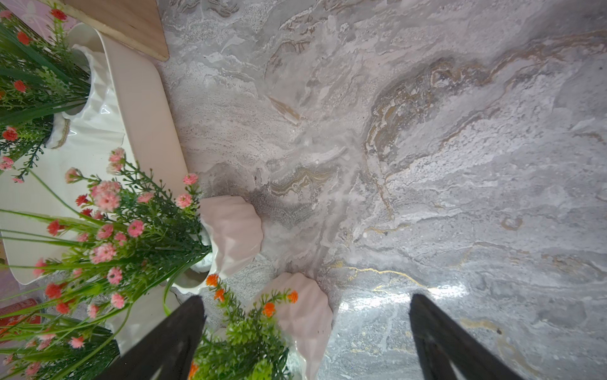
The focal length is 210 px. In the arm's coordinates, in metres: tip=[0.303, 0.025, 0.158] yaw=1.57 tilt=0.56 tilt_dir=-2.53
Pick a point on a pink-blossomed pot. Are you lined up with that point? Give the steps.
Pink-blossomed pot: pixel (230, 220)
Spot straight below the gripper: (350, 234)
Error right in the picture: about -0.117 m
Error up in the picture: about 0.014 m
Picture right, in the arm's axes = (cos(yaw), sin(yaw)) = (cos(1.57), sin(1.57)) = (0.001, 1.000)
Picture up, in the arm's axes = (-sin(yaw), cos(yaw)) = (-1.000, 0.001)
Move = error right * picture right + error up * picture up = -0.117 * (0.001, 1.000) + 0.014 * (-1.000, 0.001) = (-0.014, -0.117) m
Goal = tip + move = (0.303, 0.025) + (-0.014, -0.117) = (0.289, -0.092) m
Distance to move = sqrt((-0.014)^2 + (-0.117)^2) = 0.118 m
Lined up (within 0.02 m)? 0.118 >= 0.02, so no
